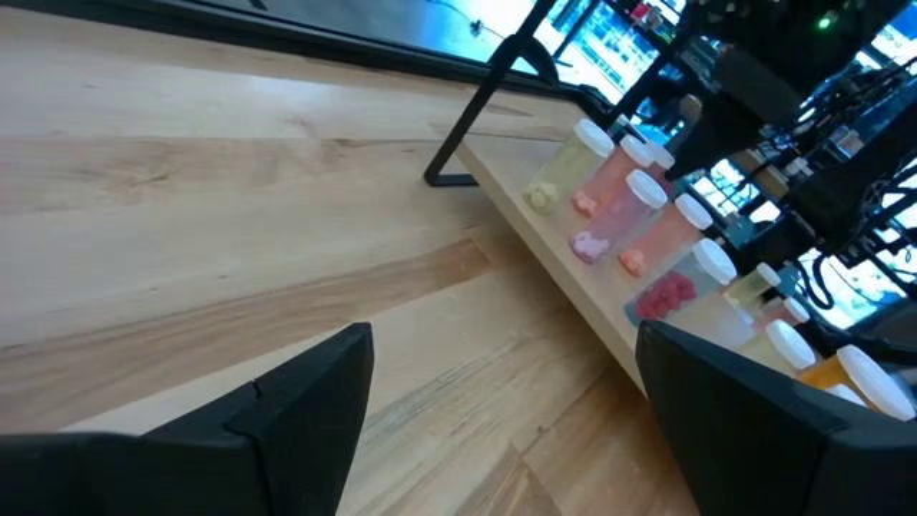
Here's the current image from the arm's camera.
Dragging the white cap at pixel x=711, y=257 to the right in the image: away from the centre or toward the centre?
away from the centre

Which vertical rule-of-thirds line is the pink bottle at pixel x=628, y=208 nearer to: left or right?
right

